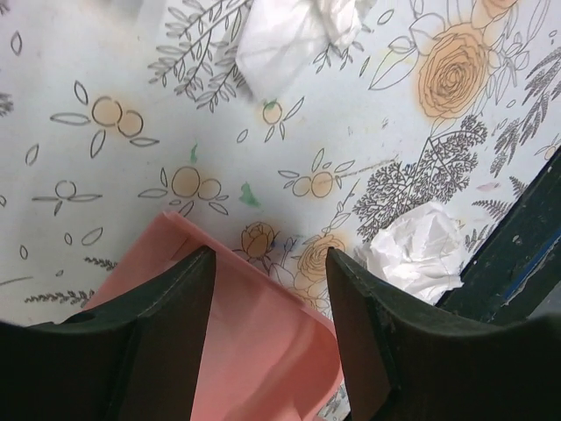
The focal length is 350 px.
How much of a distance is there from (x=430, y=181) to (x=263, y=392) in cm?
15.6

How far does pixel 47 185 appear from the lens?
0.383 feet

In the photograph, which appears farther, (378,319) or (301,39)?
(301,39)

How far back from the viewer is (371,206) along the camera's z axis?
0.175 meters

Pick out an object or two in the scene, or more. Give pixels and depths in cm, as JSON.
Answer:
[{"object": "dustpan", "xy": [254, 342], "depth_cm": 18.8}, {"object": "scrap", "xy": [420, 252], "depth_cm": 20.0}]

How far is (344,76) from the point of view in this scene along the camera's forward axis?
0.137 m

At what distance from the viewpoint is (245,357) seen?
191 millimetres

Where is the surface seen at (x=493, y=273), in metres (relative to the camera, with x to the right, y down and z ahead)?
(0.162, 0.044, 0.252)

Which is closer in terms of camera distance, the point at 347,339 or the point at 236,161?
the point at 347,339

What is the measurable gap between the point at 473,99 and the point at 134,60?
0.503 feet

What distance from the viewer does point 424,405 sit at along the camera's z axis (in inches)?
2.36

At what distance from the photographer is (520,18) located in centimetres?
15.4

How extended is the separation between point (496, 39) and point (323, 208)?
4.30 inches

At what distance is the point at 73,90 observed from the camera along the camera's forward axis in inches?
4.20

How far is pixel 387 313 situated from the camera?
78mm

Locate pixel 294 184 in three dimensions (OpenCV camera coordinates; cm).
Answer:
(0.9, -1.3, 15.2)

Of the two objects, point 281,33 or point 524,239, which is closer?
point 281,33

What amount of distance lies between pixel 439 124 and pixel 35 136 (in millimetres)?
168
